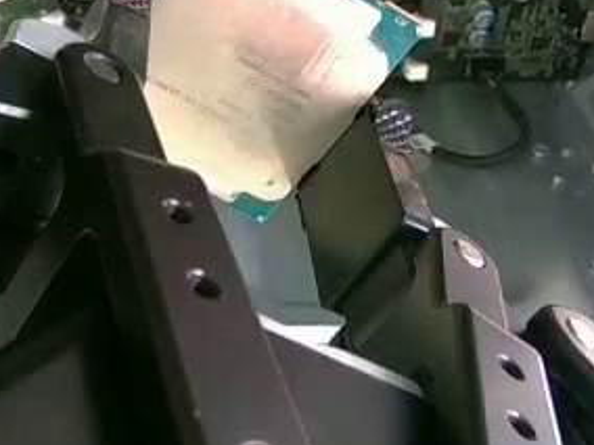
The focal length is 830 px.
- How big is the depth gap between pixel (534, 197) and pixel (212, 21) (centimeters)? Number only.
= 17.4
- If I'm looking through this camera, how far away is pixel (252, 126) (centimeters)? Number only.
= 15.2
- distance from camera to pixel (13, 310) (centimeters)? Number only.
= 9.6
- Distance of pixel (1, 145) from the lens (centimeters)? Number only.
= 9.9
- the depth at pixel (170, 172) (centimeters)? Number only.
= 9.1
- If I drew a straight line from pixel (534, 197) to pixel (252, 126), how long would it be (centimeters)? Number only.
= 18.4
